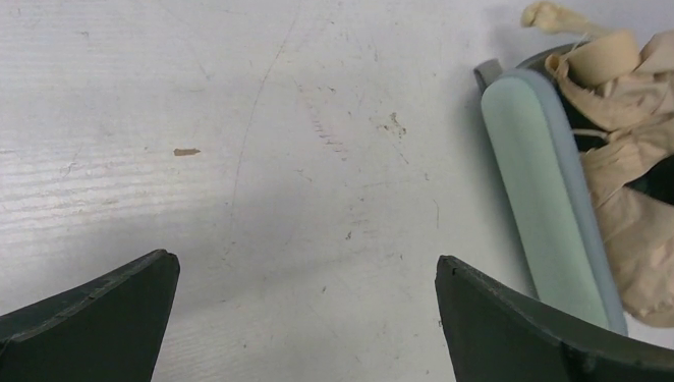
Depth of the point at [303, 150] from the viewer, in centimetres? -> I'd estimate 24.7 cm.
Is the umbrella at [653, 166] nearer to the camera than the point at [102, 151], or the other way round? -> The point at [102, 151] is nearer.
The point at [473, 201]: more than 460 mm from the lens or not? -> No.
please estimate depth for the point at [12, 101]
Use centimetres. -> Looks like 18.7 cm.
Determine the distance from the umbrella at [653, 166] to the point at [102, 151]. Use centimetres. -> Straight line: 28.8 cm.
